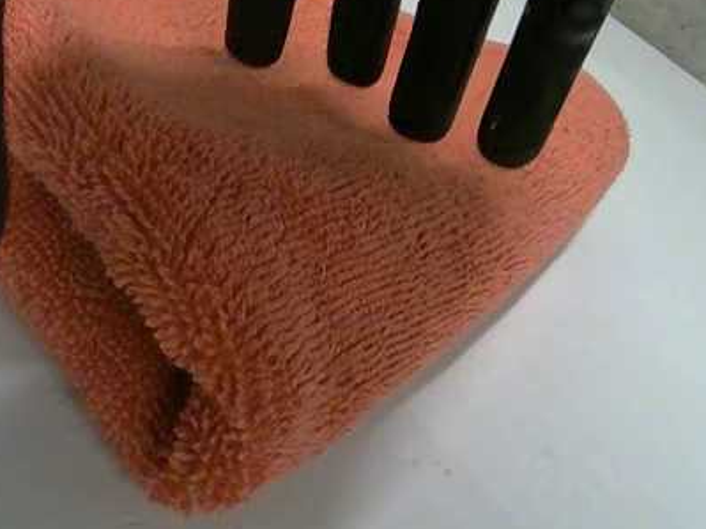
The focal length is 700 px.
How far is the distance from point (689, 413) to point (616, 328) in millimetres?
31

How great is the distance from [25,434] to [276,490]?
4.7cm

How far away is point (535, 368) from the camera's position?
20.0 centimetres

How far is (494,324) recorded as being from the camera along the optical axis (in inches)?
7.97

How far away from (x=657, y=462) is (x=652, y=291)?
0.085 metres

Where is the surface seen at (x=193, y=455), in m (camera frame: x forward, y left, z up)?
(0.114, 0.026, -0.031)

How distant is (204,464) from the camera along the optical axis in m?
0.114

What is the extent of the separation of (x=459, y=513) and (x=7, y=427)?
0.091 metres

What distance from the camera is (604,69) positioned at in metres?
0.459

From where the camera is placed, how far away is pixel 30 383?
0.121 m

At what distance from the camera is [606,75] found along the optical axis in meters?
0.450

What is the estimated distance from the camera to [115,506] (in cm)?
11.5

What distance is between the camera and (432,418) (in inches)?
6.55

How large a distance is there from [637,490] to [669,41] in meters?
0.521

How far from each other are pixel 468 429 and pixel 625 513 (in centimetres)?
4.5

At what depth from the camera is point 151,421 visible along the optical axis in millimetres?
117

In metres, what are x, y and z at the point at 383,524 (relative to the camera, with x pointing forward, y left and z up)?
(0.138, -0.005, -0.050)

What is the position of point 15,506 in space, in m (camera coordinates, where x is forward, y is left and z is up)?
(0.108, 0.054, -0.039)
